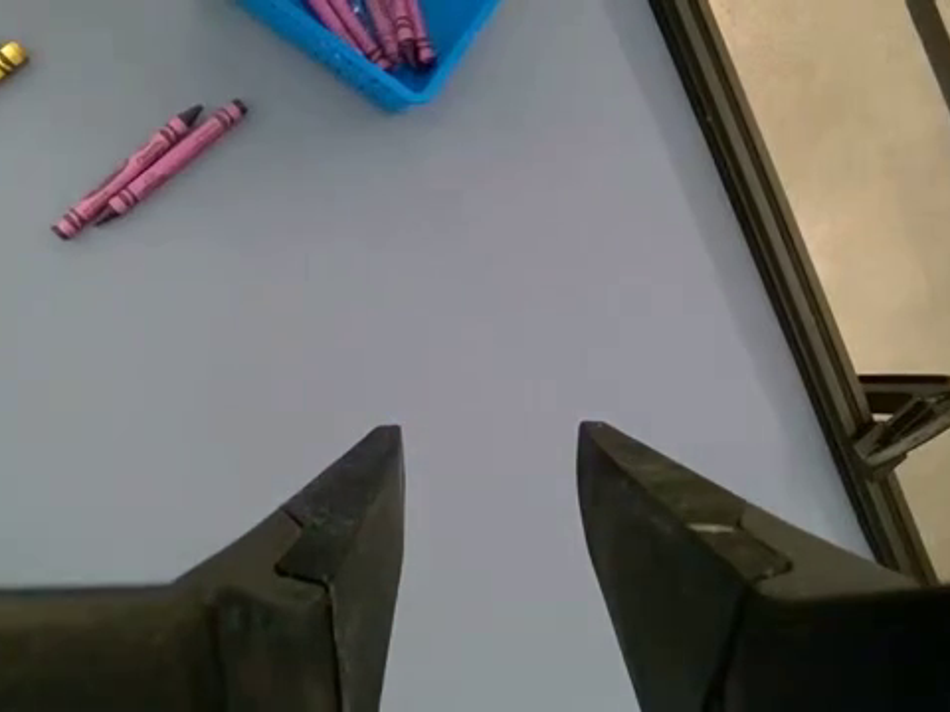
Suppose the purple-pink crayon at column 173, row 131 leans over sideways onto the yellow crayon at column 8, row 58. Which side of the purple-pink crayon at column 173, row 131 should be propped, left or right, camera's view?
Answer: left
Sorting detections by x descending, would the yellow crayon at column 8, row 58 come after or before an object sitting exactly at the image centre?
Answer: after
